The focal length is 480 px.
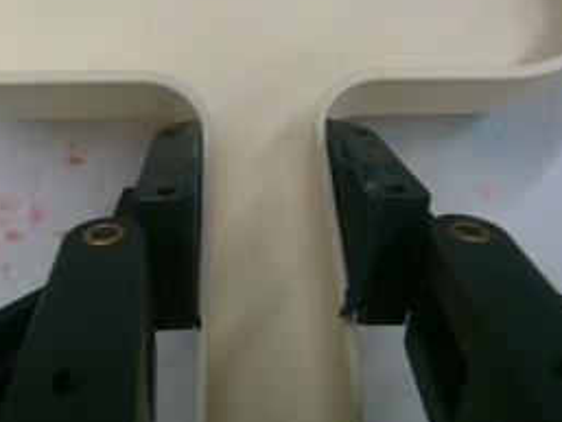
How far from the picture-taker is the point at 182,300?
8.3cm

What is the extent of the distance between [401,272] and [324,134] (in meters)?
0.036

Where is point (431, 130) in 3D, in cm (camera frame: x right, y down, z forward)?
(4.2, -2.3, 13.7)

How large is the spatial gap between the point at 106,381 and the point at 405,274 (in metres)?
0.054

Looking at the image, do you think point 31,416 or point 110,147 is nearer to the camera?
point 31,416

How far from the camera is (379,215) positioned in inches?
3.18

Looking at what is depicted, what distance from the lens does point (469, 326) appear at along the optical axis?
0.211 feet

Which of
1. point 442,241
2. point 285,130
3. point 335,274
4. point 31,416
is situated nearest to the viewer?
point 31,416

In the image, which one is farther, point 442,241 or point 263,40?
point 263,40

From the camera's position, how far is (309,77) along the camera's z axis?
5.13 inches

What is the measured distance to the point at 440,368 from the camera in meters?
0.075

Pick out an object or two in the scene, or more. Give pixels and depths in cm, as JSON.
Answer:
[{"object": "cream dustpan", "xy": [254, 5], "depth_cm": 13.8}]

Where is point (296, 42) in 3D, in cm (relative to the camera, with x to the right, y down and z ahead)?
(0.4, -4.8, 13.5)

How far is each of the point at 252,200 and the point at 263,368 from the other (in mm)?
38

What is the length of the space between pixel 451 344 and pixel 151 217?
5.0 centimetres

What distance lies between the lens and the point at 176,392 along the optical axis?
0.349 ft

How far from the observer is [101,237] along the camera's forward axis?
0.074 m

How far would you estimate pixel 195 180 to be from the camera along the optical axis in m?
0.083
